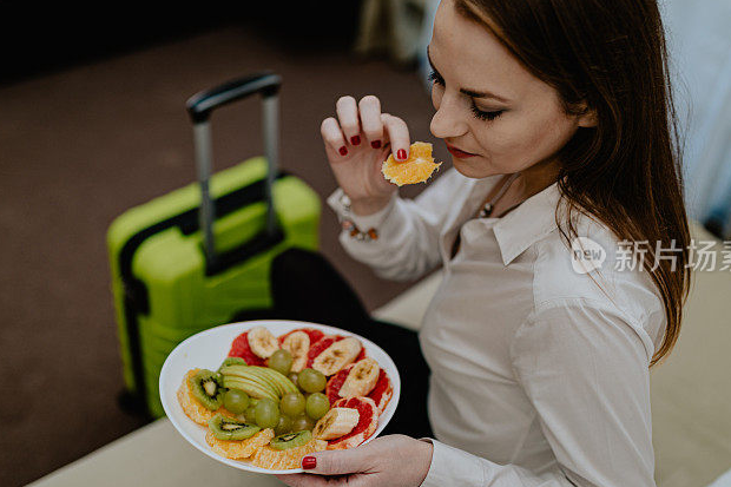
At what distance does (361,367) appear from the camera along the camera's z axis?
128 cm

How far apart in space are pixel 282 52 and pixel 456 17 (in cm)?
252

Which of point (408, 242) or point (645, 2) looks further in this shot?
point (408, 242)

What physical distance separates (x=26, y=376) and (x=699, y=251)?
1.69 m

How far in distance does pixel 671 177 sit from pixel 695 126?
5.38 feet

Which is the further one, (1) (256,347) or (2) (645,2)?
(1) (256,347)

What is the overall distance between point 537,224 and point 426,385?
0.48 meters

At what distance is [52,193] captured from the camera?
2.69 meters

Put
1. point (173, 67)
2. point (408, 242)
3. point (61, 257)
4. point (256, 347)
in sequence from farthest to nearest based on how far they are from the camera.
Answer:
point (173, 67) → point (61, 257) → point (408, 242) → point (256, 347)

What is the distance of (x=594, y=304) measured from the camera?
1.04 meters

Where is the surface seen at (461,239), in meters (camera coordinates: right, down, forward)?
(0.16, -0.01, 1.37)

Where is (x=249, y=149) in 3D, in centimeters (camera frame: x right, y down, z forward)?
(-40, -33, 295)

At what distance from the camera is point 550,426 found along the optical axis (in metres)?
1.08

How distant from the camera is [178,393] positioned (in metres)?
1.19

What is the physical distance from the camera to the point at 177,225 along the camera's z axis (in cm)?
181

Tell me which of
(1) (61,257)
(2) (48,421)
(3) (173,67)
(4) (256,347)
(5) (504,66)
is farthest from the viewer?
(3) (173,67)

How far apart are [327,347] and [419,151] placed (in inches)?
13.2

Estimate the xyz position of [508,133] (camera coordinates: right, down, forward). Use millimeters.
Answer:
(177, -136, 1053)

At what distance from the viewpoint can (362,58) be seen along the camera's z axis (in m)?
3.53

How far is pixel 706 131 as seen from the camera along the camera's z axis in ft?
8.69

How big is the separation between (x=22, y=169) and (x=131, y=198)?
0.39m

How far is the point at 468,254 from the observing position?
1.33 metres

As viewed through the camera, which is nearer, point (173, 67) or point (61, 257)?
point (61, 257)
